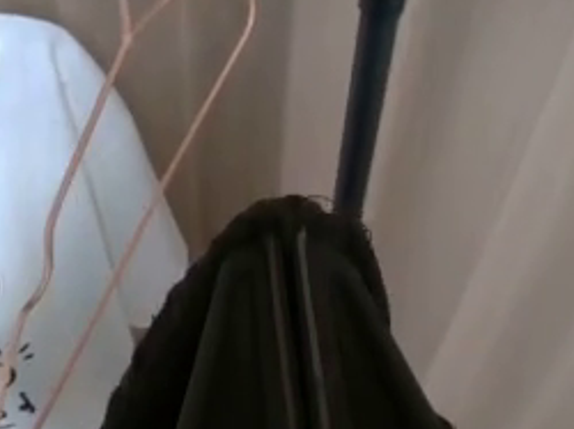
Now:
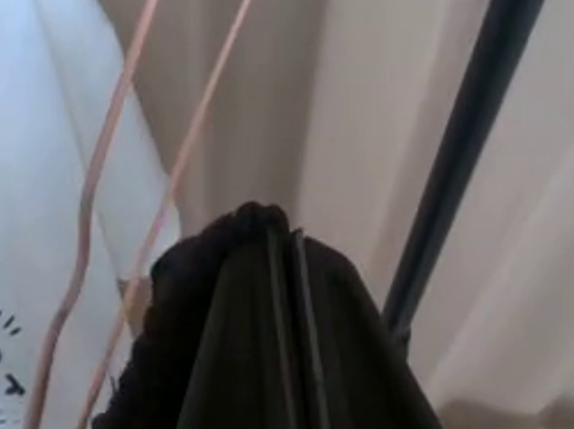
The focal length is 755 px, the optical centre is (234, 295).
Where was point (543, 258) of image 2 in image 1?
[502, 307]
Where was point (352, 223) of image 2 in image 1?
hidden
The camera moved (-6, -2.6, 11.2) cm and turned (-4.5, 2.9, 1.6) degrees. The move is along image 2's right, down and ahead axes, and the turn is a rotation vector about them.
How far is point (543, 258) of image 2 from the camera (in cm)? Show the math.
In image 1: (502, 307)
Lens distortion: small
Without the rotation = (502, 307) rotated by (4.5, -2.9, -1.6) degrees = (460, 241)
Parallax in x = 460 - 543 = -83 px
Pixels from centre = 460 - 234 = 226 px
Depth = (focal length × move right - pixels from centre × move ahead) / parallax = (755 × (-6) - 226 × 11.2) / (-83) = (-4530 - 2531.2) / (-83) = -7061.2 / (-83) = 85.1 cm
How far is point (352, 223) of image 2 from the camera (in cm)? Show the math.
In image 1: hidden, so can't triangulate
Depth ≈ 83.5 cm
